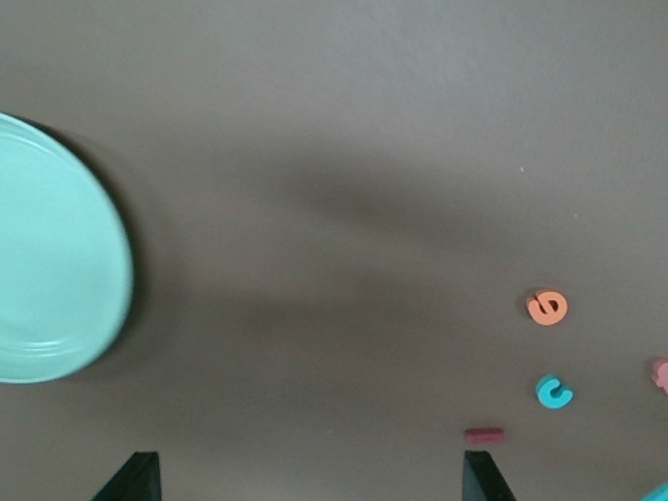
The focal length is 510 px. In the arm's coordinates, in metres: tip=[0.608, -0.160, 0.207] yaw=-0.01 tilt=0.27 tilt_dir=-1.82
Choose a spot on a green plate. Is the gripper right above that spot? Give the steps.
Green plate: pixel (25, 259)
Spot straight below the gripper: (348, 254)
Offset right in the image ≈ -0.234 m
Offset up in the image ≈ -0.001 m
Image right, in the arm's axes = (cos(yaw), sin(yaw)) = (cos(-0.01), sin(-0.01)) = (1.000, -0.010)
Image up, in the arm's axes = (-sin(yaw), cos(yaw)) = (0.010, 1.000)
Move = offset right × image right + offset up × image up = -0.234 × (1.000, -0.010) + (-0.001) × (0.010, 1.000) = (-0.234, 0.001) m
Goal = tip + move = (0.608, -0.160) + (-0.234, 0.001) = (0.374, -0.159) m
Length of the move = √((-0.234)² + 0.001²) = 0.234 m
Lined up (within 0.02 m)? 0.234 ≥ 0.02, so no
